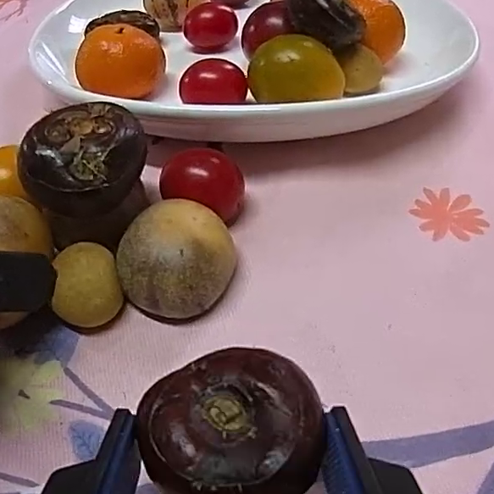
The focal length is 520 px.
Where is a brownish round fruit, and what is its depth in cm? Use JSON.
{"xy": [178, 259], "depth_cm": 16.1}
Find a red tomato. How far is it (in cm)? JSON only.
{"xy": [203, 183], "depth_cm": 18.7}
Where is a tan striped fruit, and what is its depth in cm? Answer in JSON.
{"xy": [0, 234], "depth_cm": 15.3}
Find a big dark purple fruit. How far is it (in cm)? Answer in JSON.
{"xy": [82, 158], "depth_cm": 15.6}
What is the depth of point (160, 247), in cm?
16.2
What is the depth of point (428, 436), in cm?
14.3
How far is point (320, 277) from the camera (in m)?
0.183
